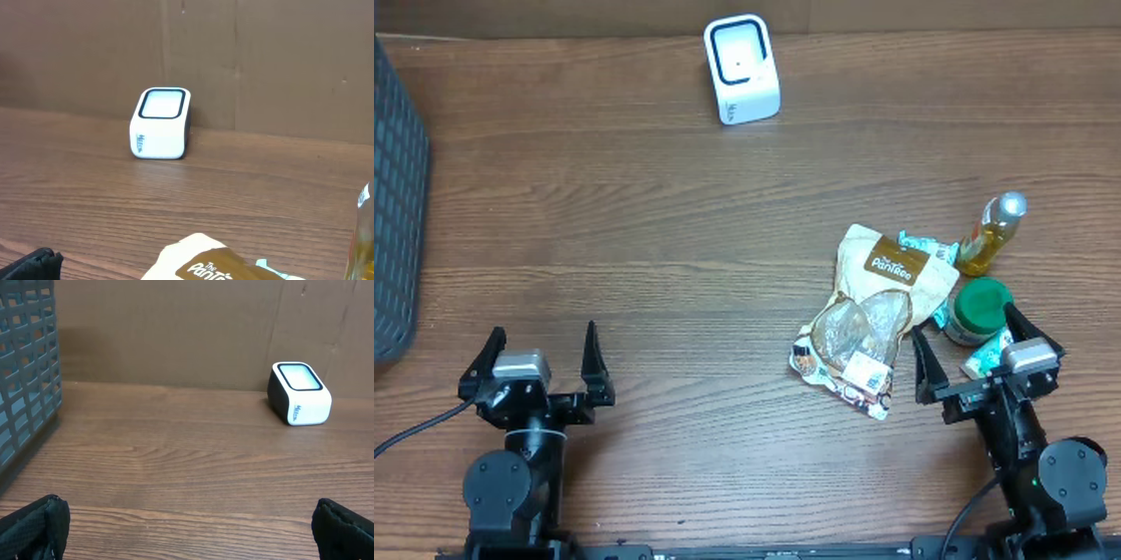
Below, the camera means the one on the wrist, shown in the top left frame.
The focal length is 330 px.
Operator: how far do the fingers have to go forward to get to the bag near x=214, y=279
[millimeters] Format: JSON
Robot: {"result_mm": 112}
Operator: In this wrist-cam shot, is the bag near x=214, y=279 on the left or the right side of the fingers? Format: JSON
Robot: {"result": "left"}
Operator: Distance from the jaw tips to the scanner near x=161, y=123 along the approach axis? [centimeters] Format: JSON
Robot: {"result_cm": 41.9}
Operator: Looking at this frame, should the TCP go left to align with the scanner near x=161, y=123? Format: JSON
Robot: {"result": true}
